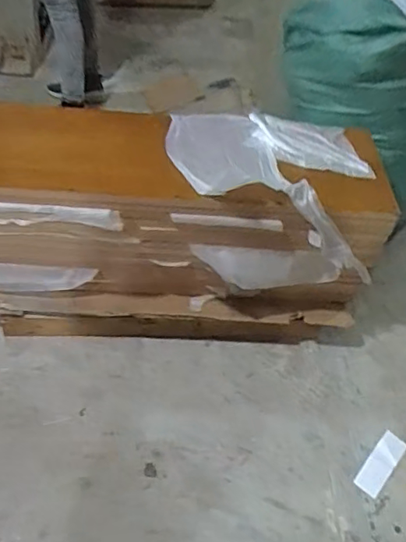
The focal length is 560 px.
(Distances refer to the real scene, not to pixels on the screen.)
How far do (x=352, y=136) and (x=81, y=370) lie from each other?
41.08 inches

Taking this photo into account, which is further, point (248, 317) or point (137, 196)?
point (248, 317)

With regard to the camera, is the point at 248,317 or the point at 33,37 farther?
the point at 33,37

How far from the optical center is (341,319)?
1788 mm

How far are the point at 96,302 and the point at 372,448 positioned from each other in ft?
2.948

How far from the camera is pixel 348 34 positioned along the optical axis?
180.8cm

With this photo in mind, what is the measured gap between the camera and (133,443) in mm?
1483

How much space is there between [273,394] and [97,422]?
1.709 ft

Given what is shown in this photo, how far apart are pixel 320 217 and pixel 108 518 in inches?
37.28

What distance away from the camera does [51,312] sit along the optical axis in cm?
160.3

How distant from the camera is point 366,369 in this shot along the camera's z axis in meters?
1.767

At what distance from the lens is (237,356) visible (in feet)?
5.651

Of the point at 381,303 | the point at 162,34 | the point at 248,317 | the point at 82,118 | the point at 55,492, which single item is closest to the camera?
the point at 55,492

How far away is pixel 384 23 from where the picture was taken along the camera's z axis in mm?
1740

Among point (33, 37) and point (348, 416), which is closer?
point (348, 416)

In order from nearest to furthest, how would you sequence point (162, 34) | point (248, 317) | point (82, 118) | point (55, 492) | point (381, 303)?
1. point (55, 492)
2. point (82, 118)
3. point (248, 317)
4. point (381, 303)
5. point (162, 34)

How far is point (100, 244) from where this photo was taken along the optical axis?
150.2cm

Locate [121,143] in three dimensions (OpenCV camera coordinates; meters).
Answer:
(-0.222, -0.344, 1.516)

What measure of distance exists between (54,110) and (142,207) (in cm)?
38.5

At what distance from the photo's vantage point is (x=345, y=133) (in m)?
1.668

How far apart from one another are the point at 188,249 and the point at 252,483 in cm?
65.5

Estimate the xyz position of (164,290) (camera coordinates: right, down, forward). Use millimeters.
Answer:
(-118, 59, 1679)

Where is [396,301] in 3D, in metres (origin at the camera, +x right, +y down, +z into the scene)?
(0.720, 0.114, 2.091)
